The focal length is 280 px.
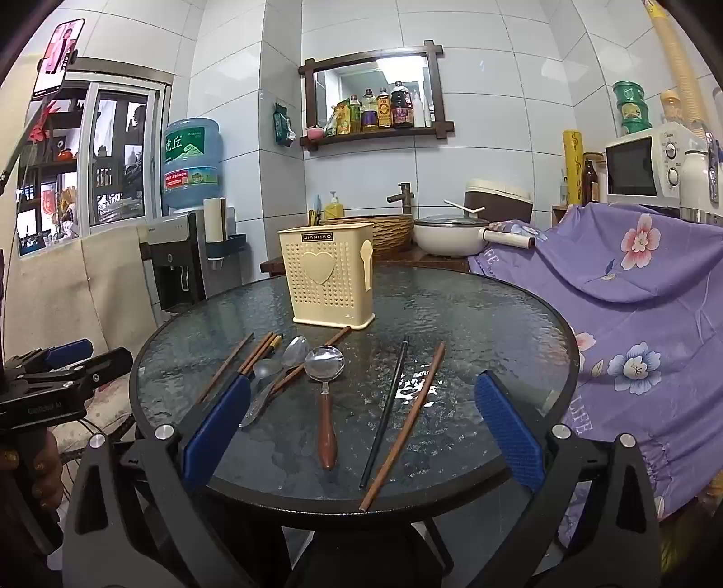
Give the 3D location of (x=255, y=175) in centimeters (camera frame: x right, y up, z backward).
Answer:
(-44.1, 49.0, -103.8)

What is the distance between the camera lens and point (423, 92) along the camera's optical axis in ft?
3.617

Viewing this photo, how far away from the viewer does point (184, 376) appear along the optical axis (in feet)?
0.984

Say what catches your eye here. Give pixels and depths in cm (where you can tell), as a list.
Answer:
- black chopstick [386,411]: 24.2 cm
- cream perforated utensil holder [328,276]: 41.4 cm
- purple flowered cloth [632,294]
- wooden-handled spoon [324,362]: 30.4 cm
- pot [447,235]: 86.9 cm
- round glass table [497,317]

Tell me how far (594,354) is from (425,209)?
3.330 ft

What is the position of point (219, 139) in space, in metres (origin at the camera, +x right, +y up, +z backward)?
(-0.641, 0.693, -1.005)

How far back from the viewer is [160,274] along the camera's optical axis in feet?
3.236

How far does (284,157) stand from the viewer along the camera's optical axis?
1.188 m

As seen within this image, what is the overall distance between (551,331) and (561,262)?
46.4 cm

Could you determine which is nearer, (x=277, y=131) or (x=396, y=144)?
(x=277, y=131)

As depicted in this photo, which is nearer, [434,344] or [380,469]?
[380,469]

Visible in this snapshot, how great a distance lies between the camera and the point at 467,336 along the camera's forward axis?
378 millimetres

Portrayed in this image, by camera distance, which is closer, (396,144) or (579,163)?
(579,163)

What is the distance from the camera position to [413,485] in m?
0.159

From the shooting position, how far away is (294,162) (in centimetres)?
127.7

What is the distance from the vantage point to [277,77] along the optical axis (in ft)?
3.318

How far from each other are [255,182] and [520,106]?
4.336 feet

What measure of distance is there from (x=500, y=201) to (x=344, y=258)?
33.96 inches
